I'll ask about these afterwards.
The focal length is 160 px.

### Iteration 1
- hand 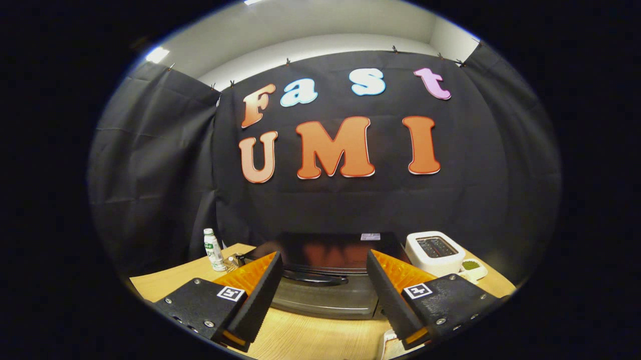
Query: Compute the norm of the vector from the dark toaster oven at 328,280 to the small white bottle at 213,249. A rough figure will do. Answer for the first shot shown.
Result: Approximately 44 cm

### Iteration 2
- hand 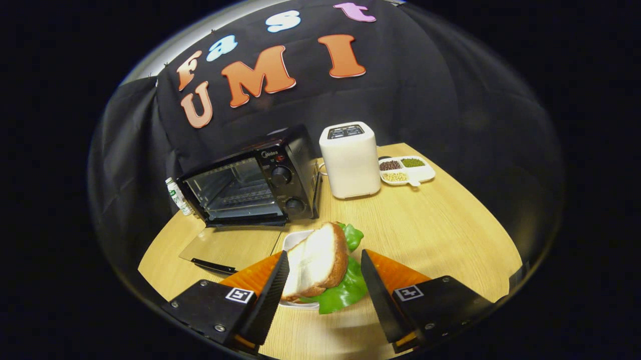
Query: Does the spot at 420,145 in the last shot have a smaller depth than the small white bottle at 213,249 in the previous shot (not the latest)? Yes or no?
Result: No

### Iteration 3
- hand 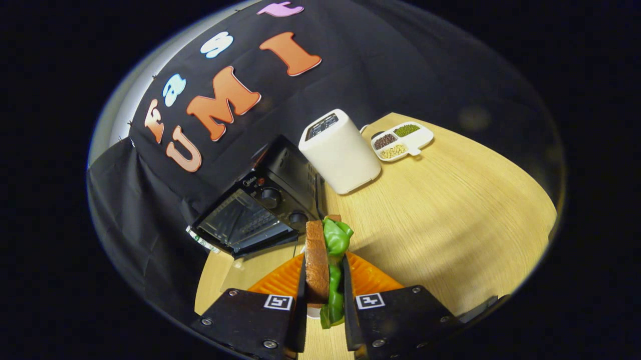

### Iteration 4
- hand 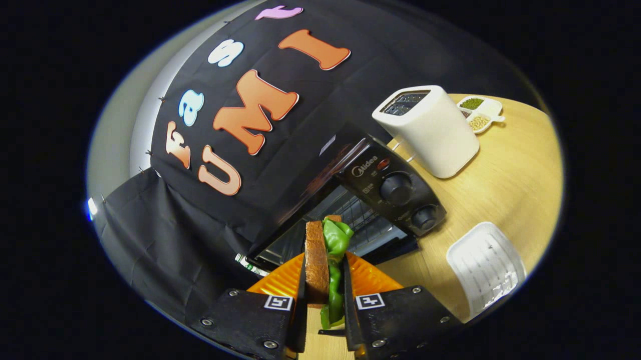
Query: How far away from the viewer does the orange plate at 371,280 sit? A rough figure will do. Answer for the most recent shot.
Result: Approximately 9 cm
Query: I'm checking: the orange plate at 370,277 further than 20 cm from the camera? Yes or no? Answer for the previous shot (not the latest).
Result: No

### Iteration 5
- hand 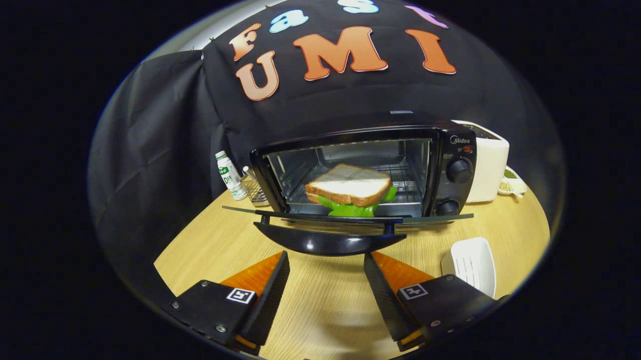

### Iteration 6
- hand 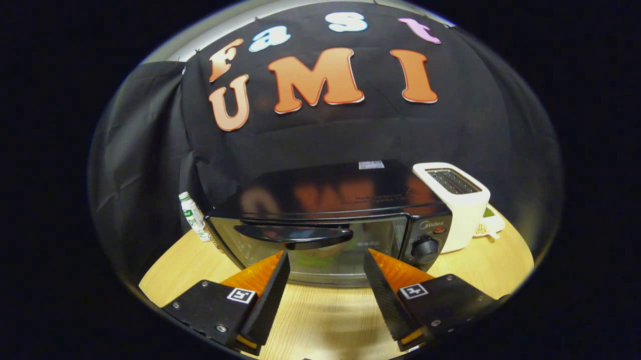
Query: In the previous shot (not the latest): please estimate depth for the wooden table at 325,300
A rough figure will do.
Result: Approximately 18 cm
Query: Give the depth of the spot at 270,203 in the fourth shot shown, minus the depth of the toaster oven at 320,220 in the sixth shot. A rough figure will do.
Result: 66 cm
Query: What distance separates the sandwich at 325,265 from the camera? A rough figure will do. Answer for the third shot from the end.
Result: Approximately 10 cm
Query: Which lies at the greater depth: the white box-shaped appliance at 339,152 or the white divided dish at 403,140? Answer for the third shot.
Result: The white divided dish
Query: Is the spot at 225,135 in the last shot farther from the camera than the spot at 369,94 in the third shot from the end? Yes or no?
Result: Yes
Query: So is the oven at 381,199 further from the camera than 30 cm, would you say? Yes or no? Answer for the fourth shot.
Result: No
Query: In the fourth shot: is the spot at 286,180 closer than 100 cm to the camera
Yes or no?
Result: Yes
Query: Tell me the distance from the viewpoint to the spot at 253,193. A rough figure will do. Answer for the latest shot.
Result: Approximately 24 cm
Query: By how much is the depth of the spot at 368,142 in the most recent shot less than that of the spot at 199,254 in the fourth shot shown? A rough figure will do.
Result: 18 cm
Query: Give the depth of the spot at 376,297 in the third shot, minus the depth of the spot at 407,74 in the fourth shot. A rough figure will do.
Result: -35 cm
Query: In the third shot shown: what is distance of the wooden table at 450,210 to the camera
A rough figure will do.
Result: Approximately 20 cm
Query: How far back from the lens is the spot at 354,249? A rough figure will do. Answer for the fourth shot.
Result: Approximately 29 cm
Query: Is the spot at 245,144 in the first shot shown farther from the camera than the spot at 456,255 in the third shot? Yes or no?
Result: Yes
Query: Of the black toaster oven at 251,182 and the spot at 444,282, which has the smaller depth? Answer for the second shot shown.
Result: The spot at 444,282
